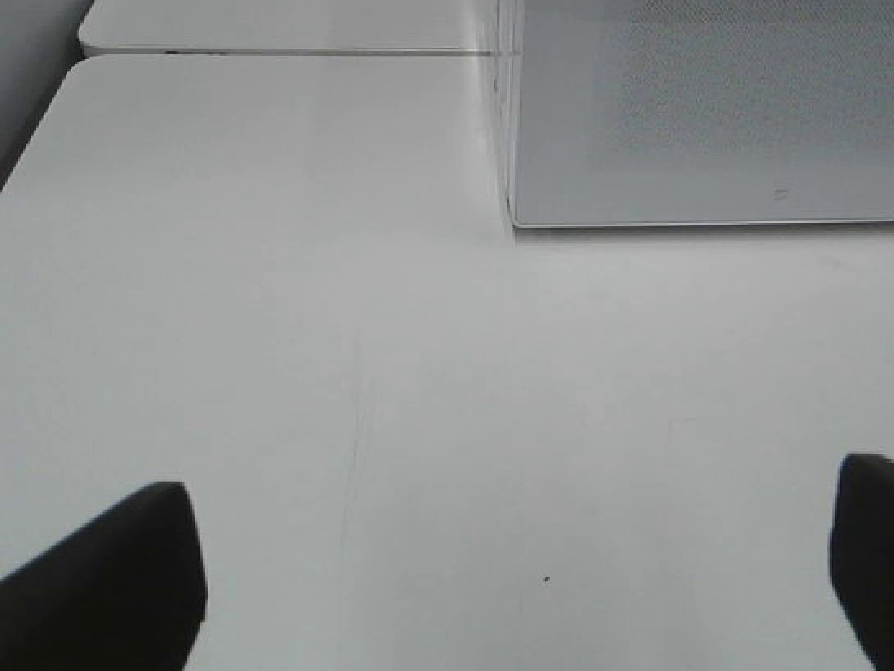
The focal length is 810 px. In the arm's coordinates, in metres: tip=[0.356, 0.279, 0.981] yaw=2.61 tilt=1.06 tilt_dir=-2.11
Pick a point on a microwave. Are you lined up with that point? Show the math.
Microwave: at (771, 102)
Spot straight below the gripper: below the picture
Offset right in the picture ~ 0.151 m
Offset up in the picture ~ 0.349 m
Picture right, in the arm's axes = (cos(yaw), sin(yaw)) = (cos(2.61), sin(2.61)) = (-0.862, 0.507)
Picture up, in the arm's axes = (-sin(yaw), cos(yaw)) = (-0.507, -0.862)
Move = offset right * picture right + offset up * picture up = 0.151 * (-0.862, 0.507) + 0.349 * (-0.507, -0.862) = (-0.307, -0.224) m
New position = tip + move = (0.356, 0.279) + (-0.307, -0.224) = (0.049, 0.055) m
Length of the move = sqrt((-0.307)**2 + (-0.224)**2) = 0.380 m
Lined up (within 0.02 m)? 0.380 >= 0.02, so no
